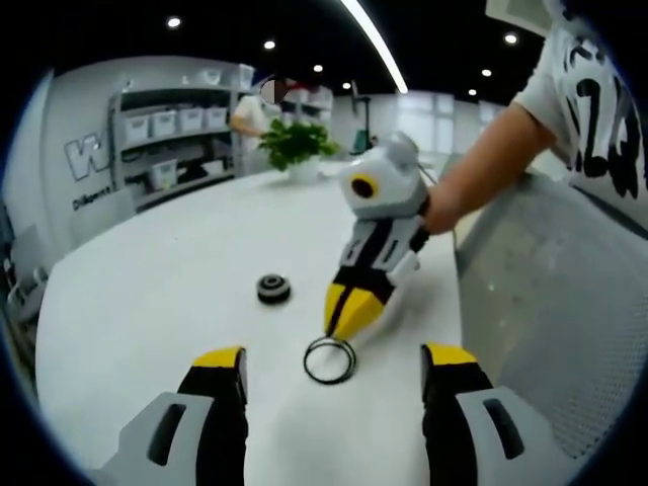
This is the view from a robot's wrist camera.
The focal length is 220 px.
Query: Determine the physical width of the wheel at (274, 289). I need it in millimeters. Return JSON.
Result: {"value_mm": 41}
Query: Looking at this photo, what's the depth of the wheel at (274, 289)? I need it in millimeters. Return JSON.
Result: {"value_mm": 244}
